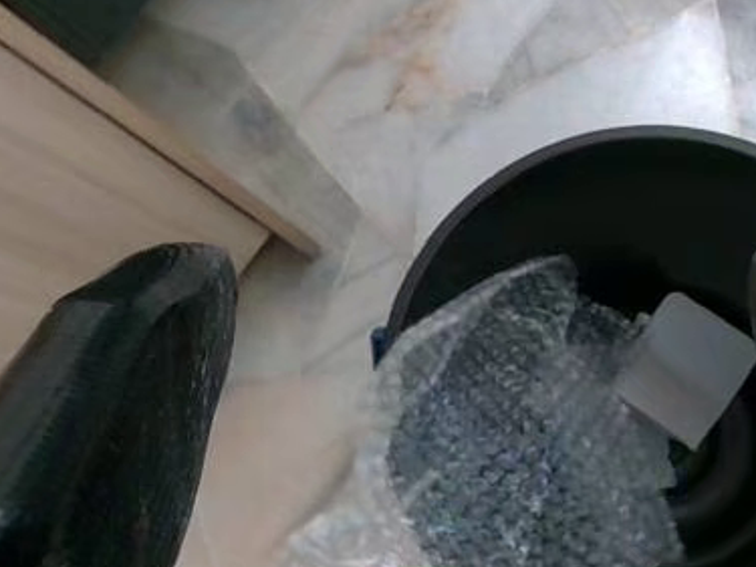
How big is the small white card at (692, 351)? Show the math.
True size ~ 10.0 cm
Edge pixels: (649, 416), (718, 315)
Size in the image = sqrt((718 - 649)**2 + (416 - 315)**2) = 122 px
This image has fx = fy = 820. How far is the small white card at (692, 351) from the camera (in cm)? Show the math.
Distance = focal length * true size / size in the image = 820 * 10.0 / 122 = 67.2 cm
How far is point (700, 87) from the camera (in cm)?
78.2
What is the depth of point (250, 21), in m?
0.961
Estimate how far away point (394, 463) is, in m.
0.442
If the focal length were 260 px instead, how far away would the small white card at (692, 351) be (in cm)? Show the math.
Distance = focal length * true size / size in the image = 260 * 10.0 / 122 = 21.3 cm
